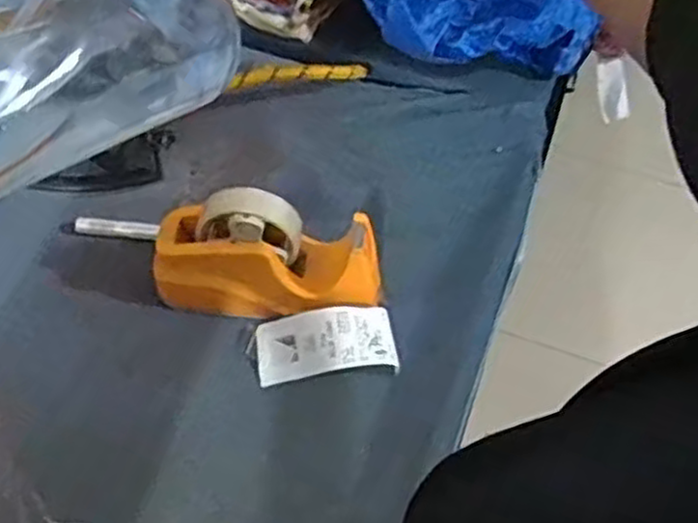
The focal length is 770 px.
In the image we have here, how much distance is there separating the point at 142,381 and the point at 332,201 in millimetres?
260

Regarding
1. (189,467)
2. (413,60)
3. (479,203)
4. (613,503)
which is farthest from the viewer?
(413,60)

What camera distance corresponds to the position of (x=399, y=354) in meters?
0.660

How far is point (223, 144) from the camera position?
32.21 inches

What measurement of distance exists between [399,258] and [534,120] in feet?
0.784

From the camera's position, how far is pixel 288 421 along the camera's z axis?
24.98 inches

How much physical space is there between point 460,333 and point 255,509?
23.8 centimetres

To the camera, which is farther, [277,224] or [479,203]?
[479,203]

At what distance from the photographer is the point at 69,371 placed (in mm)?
662

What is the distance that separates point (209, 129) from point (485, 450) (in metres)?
0.592

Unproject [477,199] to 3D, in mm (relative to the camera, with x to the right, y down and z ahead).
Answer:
(132, -64, 794)

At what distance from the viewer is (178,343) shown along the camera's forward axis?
698 millimetres

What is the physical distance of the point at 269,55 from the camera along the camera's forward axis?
1.019 meters

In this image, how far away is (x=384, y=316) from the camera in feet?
2.231

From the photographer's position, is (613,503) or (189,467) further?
(189,467)

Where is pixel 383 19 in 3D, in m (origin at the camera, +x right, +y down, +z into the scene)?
(0.043, -0.299, 0.956)

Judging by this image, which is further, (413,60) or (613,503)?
(413,60)

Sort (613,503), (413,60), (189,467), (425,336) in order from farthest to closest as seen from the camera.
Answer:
(413,60) → (425,336) → (189,467) → (613,503)

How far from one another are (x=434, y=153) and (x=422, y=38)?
20.6 centimetres

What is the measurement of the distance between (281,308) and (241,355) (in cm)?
5.5

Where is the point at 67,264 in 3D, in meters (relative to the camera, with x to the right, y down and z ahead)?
(-0.277, 0.003, 0.756)

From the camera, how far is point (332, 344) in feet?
2.151

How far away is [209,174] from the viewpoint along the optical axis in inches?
31.83
